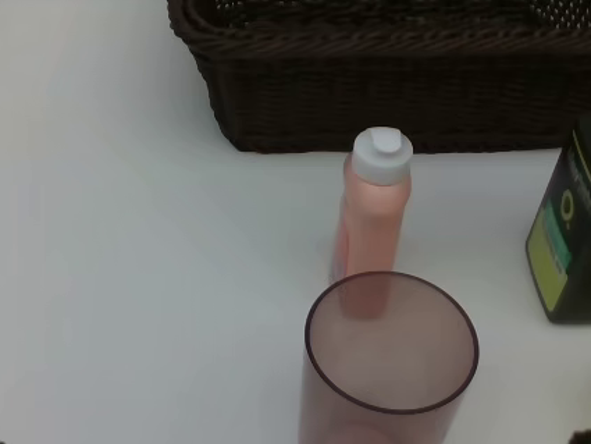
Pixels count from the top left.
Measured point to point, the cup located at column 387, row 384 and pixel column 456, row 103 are 228mm apart.
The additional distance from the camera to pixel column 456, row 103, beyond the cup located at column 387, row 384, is 165mm.
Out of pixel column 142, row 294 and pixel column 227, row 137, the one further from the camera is pixel column 227, row 137.
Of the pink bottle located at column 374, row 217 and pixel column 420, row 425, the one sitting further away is the pink bottle located at column 374, row 217.
